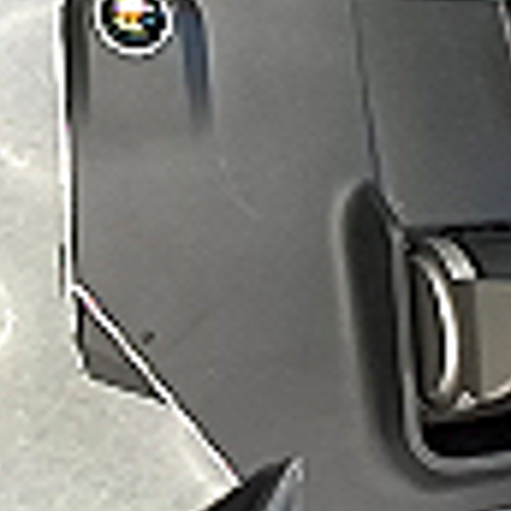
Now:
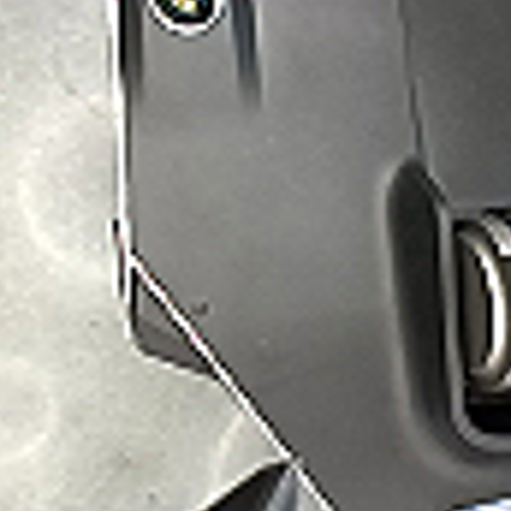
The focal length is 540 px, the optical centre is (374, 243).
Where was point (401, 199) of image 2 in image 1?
[354, 221]
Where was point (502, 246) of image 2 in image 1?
[453, 270]
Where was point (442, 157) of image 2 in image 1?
[399, 176]
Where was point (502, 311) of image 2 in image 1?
[453, 335]
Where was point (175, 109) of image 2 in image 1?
[123, 132]
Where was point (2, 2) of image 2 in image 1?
out of view
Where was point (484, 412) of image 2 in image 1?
[441, 434]
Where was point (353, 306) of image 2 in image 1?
[307, 330]
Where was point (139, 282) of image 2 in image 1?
[86, 312]
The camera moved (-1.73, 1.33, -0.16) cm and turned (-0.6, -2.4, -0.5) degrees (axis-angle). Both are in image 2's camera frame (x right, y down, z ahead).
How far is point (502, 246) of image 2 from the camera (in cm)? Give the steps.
In image 1: (453, 270)
Lens distortion: small
Corrected for the turn = (453, 270) rotated by (0.6, 2.4, 0.5) degrees = (476, 265)
Disparity in x = 476 - 502 = -26 px
Pixels from centre = 476 - 374 = 102 px
Depth = (focal length * move right - pixels from centre * move ahead) / disparity = (540 * (-1.73) - 102 * (-0.16)) / (-26) = (-934.2 - (-16.32)) / (-26) = -917.88 / (-26) = 35.3 cm
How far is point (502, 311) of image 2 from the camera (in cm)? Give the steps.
In image 1: (453, 335)
Lens distortion: small
Corrected for the turn = (453, 335) rotated by (0.6, 2.4, 0.5) degrees = (475, 331)
Disparity in x = 475 - 502 = -27 px
Pixels from centre = 475 - 374 = 101 px
Depth = (focal length * move right - pixels from centre * move ahead) / disparity = (540 * (-1.73) - 101 * (-0.16)) / (-27) = (-934.2 - (-16.16)) / (-27) = -918.04 / (-27) = 34.0 cm
